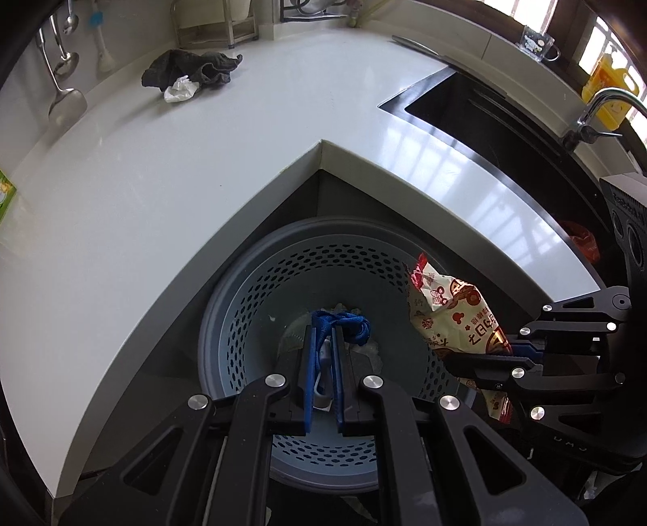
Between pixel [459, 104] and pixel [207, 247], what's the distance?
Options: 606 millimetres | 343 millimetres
606 millimetres
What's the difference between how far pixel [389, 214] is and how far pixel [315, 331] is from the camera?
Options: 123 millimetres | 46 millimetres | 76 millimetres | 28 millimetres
123 millimetres
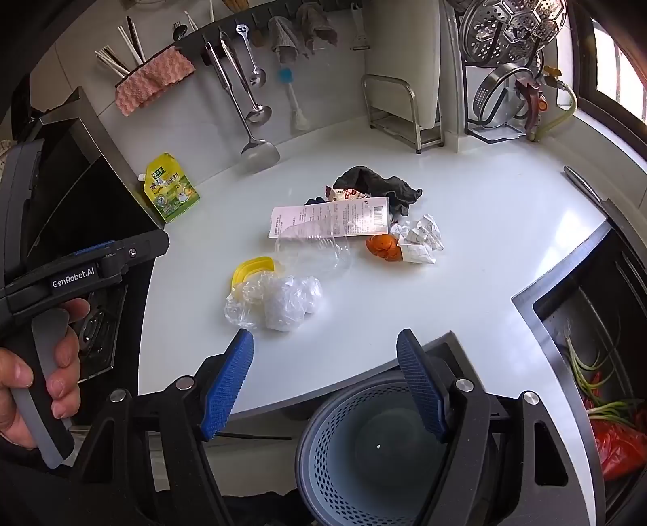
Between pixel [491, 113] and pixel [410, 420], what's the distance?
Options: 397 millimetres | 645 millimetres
645 millimetres
